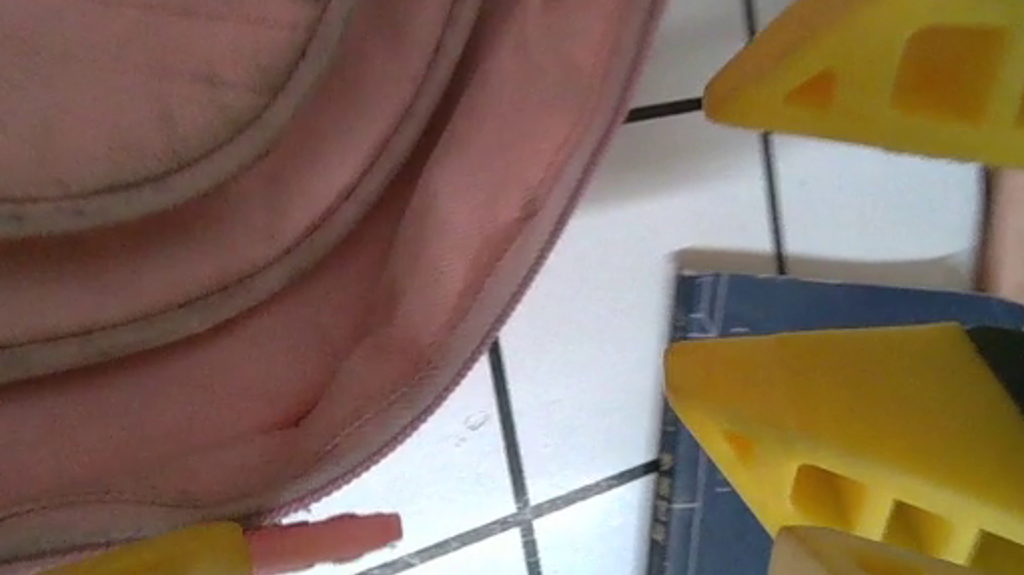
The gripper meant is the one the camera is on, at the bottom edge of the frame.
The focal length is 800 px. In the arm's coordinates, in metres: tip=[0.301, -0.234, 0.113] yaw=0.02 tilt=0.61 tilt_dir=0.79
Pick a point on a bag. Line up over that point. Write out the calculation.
Bag: pixel (247, 79)
Spot straight below the gripper: (306, 402)
Offset right in the image ~ -0.024 m
Offset up in the image ~ 0.059 m
Image right, in the arm's axes = (cos(yaw), sin(yaw)) = (cos(0.02), sin(0.02)) = (1.000, 0.020)
Image up, in the arm's axes = (-sin(yaw), cos(yaw)) = (-0.020, 1.000)
Move = offset right * image right + offset up * image up = -0.024 * (1.000, 0.020) + 0.059 * (-0.020, 1.000) = (-0.025, 0.059) m
Target = tip + move = (0.301, -0.234) + (-0.025, 0.059) = (0.276, -0.175) m
Length of the move = sqrt((-0.025)**2 + 0.059**2) = 0.064 m
Lined up before the move (within 0.02 m)? 0.064 >= 0.02, so no
